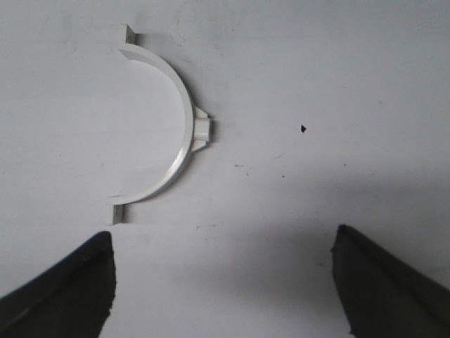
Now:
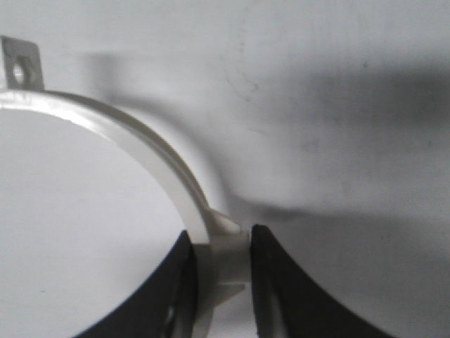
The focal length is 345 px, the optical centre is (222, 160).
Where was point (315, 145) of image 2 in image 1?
[213, 69]
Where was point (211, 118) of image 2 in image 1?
[163, 57]
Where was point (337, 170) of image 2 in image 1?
[223, 80]
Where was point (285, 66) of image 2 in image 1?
[198, 33]
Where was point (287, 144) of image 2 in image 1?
[200, 69]
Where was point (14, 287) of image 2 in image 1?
[49, 154]
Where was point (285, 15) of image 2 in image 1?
[197, 10]
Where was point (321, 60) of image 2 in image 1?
[214, 30]
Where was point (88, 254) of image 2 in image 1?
[95, 131]
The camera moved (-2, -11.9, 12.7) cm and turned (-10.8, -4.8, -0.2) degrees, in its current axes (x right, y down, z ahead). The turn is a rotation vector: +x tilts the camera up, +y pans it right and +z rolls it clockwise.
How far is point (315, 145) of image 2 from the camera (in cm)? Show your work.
In image 1: (213, 69)
Lens distortion: small
Without the rotation = (213, 69) rotated by (10.8, 4.8, 0.2) degrees = (243, -5)
Shift in y = -5 − 145 = -150 px
Pixels from centre = -5 − 160 = -165 px
Depth = (focal length × move down − pixels from centre × move ahead) ÷ shift = (345 × (-11.9) − (-165) × 12.7) ÷ (-150) = (-4105.5 − (-2095.5)) ÷ (-150) = -2010 ÷ (-150) = 13.4 cm
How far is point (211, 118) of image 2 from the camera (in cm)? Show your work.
In image 1: (163, 57)
Lens distortion: small
Without the rotation = (163, 57) rotated by (10.8, 4.8, 0.2) degrees = (190, -18)
Shift in y = -18 − 118 = -136 px
Pixels from centre = -18 − 160 = -178 px
Depth = (focal length × move down − pixels from centre × move ahead) ÷ shift = (345 × (-11.9) − (-178) × 12.7) ÷ (-136) = (-4105.5 − (-2260.6)) ÷ (-136) = -1844.9 ÷ (-136) = 13.6 cm
